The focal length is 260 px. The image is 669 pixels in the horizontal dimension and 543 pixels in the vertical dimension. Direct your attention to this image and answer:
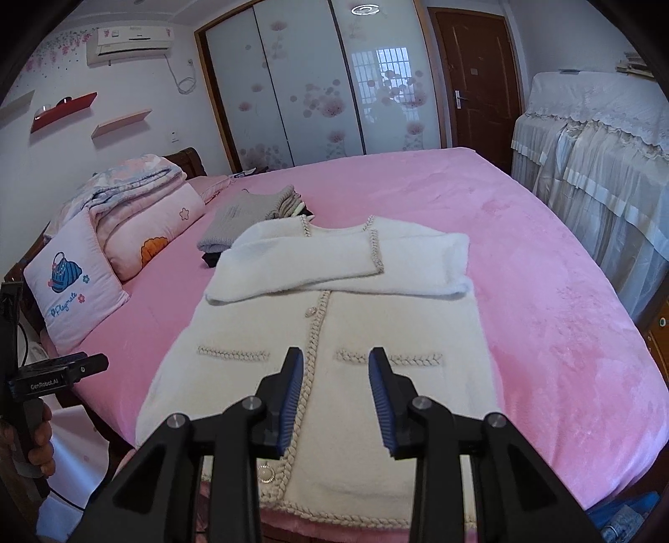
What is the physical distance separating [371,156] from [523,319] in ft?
4.623

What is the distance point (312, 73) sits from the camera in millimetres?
1657

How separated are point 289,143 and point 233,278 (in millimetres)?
2121

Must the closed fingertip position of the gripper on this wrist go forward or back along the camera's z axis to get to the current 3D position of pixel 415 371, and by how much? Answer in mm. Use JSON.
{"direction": "forward", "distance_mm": 174}

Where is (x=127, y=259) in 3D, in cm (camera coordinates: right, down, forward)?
(-81.7, -11.1, 75.3)

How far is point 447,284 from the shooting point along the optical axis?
413 millimetres

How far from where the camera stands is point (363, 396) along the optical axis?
29.2 centimetres

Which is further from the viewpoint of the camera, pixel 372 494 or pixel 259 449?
pixel 372 494

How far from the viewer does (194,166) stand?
170.7cm

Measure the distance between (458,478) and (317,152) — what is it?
8.265 feet

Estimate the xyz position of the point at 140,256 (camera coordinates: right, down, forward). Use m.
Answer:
(-0.794, -0.125, 0.815)

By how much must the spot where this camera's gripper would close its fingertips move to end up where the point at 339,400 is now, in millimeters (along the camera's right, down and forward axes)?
(3, 103, 165)

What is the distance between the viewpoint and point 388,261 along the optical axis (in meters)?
0.500

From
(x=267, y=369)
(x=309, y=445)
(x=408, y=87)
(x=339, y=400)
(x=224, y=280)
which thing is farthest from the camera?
(x=408, y=87)

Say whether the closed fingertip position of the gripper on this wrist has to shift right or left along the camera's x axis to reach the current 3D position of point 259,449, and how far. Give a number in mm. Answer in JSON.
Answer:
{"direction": "left", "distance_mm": 25}

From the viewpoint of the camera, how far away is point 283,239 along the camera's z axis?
601 millimetres

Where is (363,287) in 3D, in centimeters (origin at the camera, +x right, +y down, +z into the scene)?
(5.0, 0.0, 45.9)

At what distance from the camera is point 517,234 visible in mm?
491

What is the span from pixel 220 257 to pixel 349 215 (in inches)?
15.55

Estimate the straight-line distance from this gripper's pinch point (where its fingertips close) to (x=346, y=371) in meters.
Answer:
0.211

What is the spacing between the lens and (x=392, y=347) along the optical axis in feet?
1.123

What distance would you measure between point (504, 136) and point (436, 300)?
2.972 metres

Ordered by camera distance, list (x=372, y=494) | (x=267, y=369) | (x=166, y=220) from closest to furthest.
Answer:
(x=372, y=494)
(x=267, y=369)
(x=166, y=220)

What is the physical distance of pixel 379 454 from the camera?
232 millimetres

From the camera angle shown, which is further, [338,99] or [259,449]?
[338,99]

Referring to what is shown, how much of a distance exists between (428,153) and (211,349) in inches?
58.07

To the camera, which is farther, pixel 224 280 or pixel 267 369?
pixel 224 280
